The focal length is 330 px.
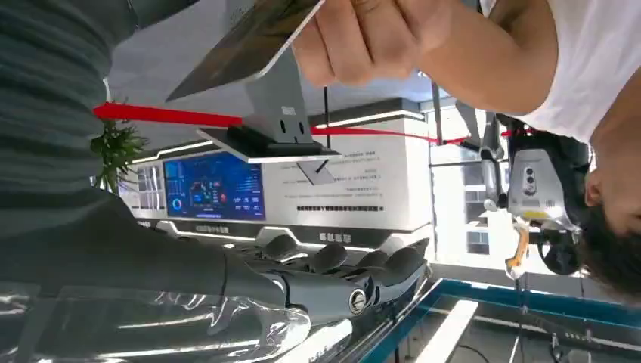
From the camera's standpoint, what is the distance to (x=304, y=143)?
4.029 ft

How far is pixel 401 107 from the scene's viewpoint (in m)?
5.179

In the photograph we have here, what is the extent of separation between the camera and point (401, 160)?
5273mm

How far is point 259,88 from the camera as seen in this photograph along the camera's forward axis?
1.138 meters

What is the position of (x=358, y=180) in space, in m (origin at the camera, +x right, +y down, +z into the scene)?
(0.655, -0.057, 5.691)

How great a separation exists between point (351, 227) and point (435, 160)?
1.967m

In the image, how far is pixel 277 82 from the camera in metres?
1.176

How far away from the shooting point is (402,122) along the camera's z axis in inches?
204.66

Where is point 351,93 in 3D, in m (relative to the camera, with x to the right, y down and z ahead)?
(0.436, -1.305, 4.731)

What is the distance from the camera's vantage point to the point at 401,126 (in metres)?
5.219

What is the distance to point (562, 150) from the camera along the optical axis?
1.467 meters

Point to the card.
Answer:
(245, 41)

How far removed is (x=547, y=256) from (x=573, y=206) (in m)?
0.358
